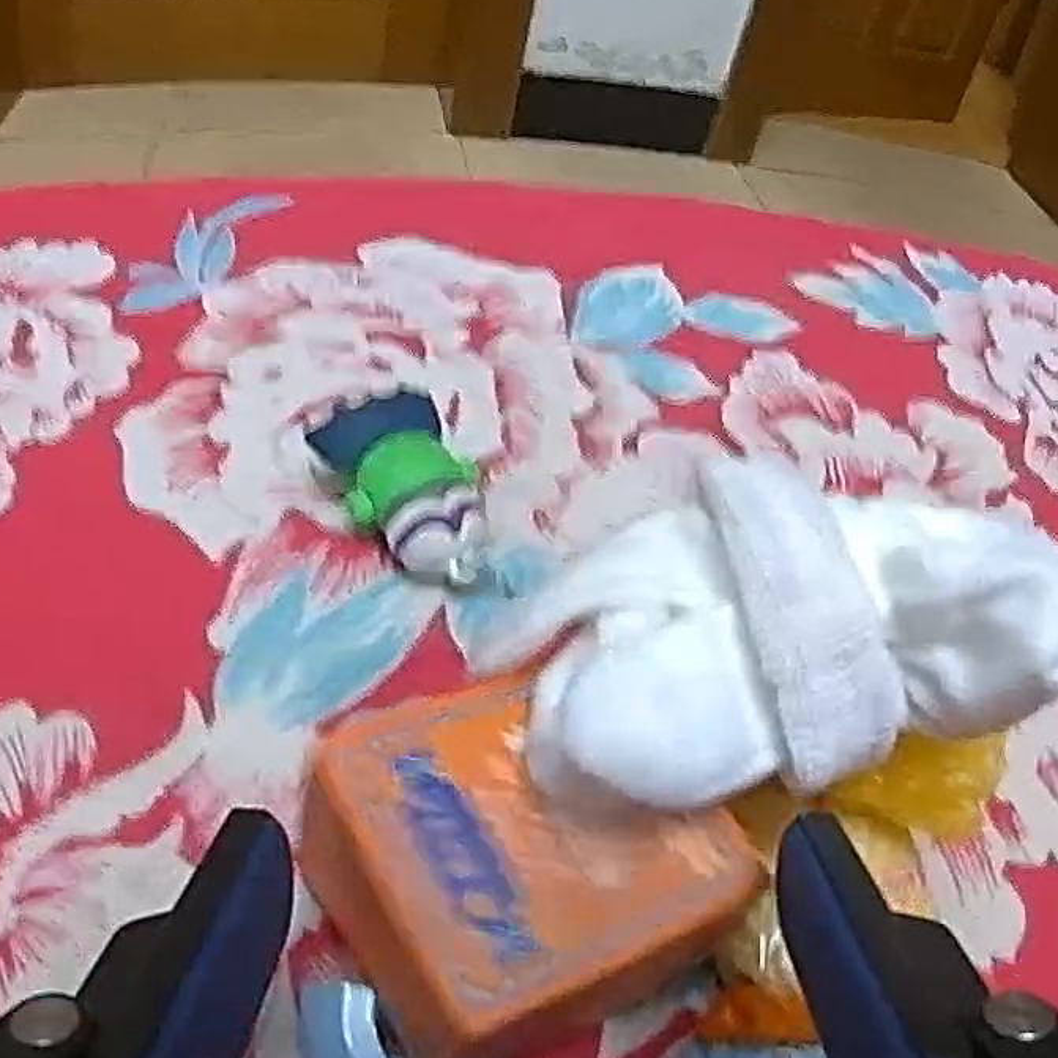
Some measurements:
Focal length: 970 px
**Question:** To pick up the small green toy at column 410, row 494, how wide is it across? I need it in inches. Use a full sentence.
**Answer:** The true width of the small green toy at column 410, row 494 is 1.0 in.

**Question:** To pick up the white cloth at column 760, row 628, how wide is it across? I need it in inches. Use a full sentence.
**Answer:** The true width of the white cloth at column 760, row 628 is 1.8 in.

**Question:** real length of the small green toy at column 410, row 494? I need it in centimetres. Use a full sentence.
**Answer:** Along its longest axis, the small green toy at column 410, row 494 measures 4.8 cm.

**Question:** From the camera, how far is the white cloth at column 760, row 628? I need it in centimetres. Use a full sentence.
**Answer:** Along the camera's viewing axis, the white cloth at column 760, row 628 is 12.0 cm out.

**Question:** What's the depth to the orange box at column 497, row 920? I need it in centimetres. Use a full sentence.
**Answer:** The camera sees the orange box at column 497, row 920 at a depth of 10.9 cm.

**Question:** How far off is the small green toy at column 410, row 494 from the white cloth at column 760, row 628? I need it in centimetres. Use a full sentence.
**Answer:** The real-world distance between the white cloth at column 760, row 628 and the small green toy at column 410, row 494 is approximately 9.3 cm.

